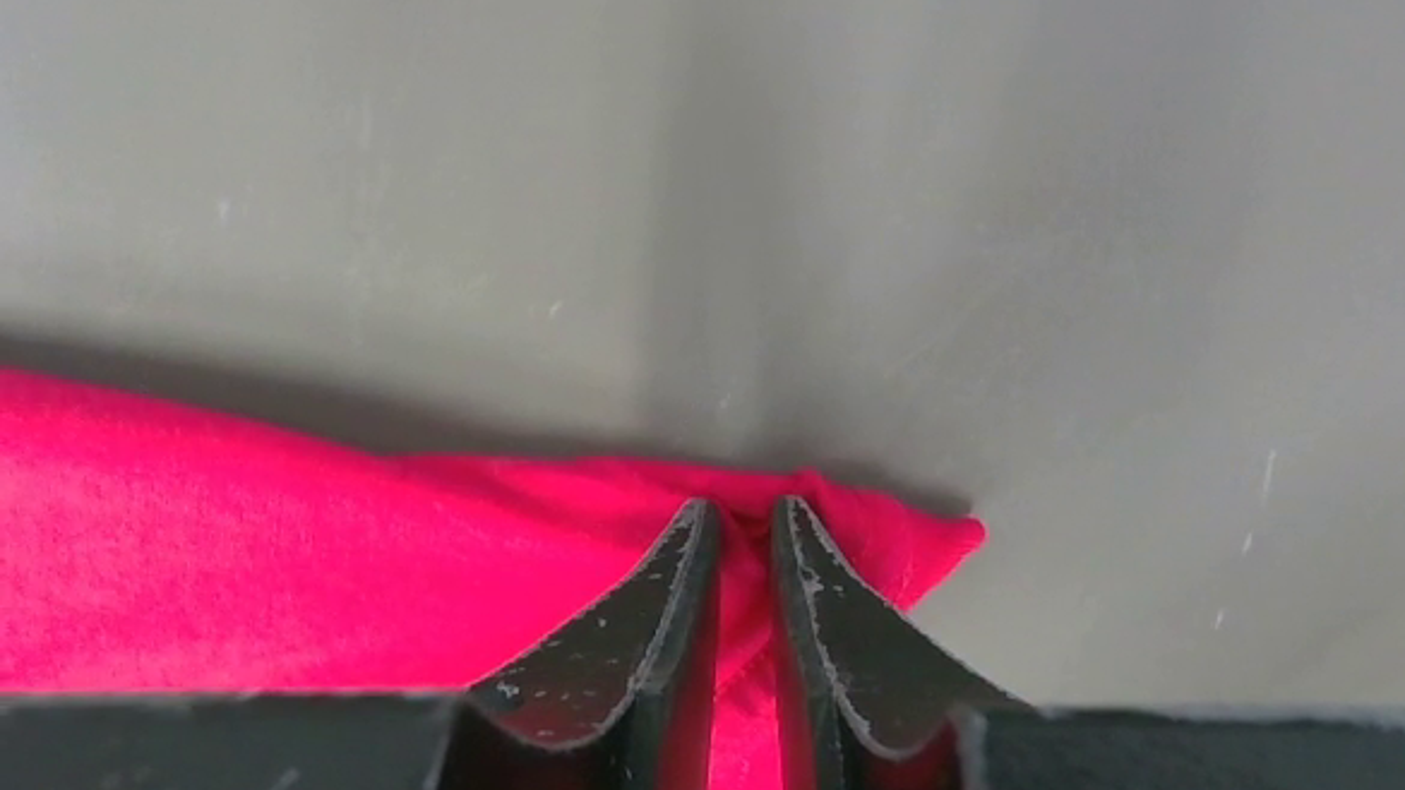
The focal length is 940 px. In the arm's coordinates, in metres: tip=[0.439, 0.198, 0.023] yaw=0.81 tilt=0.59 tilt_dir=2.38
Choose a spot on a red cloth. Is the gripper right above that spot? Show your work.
Red cloth: at (188, 548)
Spot straight below the gripper: (745, 511)
Offset right in the image ≈ -0.089 m
Offset up in the image ≈ -0.006 m
Image right, in the arm's axes = (cos(yaw), sin(yaw)) = (cos(0.81), sin(0.81)) = (0.689, 0.724)
Image up, in the arm's axes = (-sin(yaw), cos(yaw)) = (-0.724, 0.689)
Move = offset right × image right + offset up × image up = -0.089 × (0.689, 0.724) + (-0.006) × (-0.724, 0.689) = (-0.057, -0.069) m
Target = tip + move = (0.439, 0.198) + (-0.057, -0.069) = (0.382, 0.129) m
Length of the move = √((-0.057)² + (-0.069)²) = 0.089 m
Lined up (within 0.02 m)? 0.089 ≥ 0.02, so no
